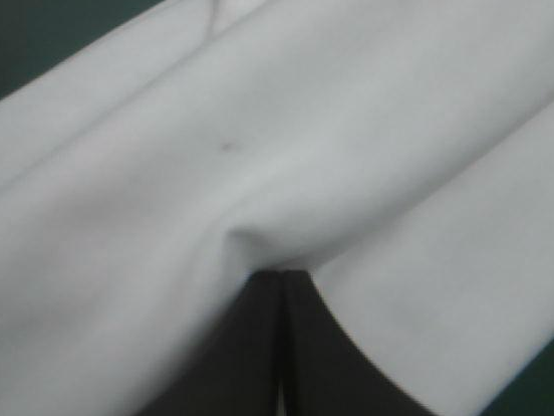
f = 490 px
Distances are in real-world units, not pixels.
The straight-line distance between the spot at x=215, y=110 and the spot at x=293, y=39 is 1.0 inches.
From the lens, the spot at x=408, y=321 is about 5.3 inches away.
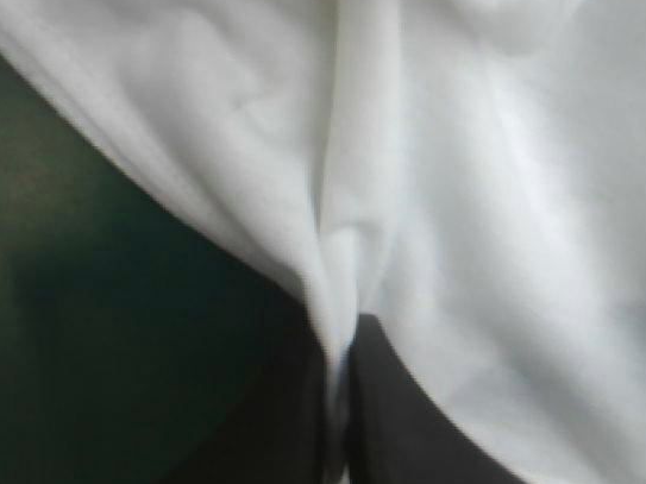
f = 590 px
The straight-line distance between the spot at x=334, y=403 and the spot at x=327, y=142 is 1.8 inches.
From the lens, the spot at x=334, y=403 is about 4.2 inches away.
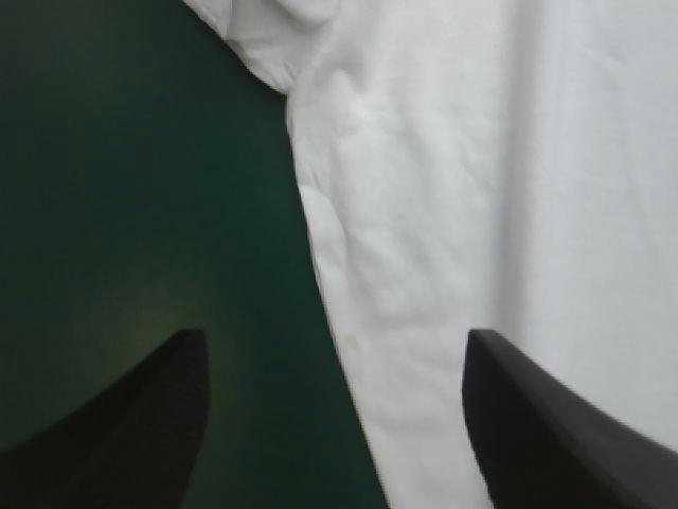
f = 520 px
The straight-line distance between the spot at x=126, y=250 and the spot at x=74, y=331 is 1.6 inches.
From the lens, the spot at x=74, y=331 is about 9.0 inches away.
